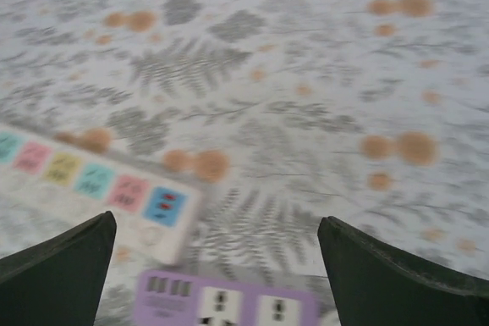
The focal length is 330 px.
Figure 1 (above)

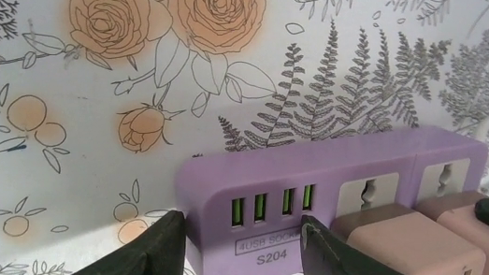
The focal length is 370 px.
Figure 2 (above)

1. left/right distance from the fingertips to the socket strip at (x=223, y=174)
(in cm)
left 0.7 centimeters
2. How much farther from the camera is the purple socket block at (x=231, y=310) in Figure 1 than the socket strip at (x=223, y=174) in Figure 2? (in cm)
14.0 centimeters
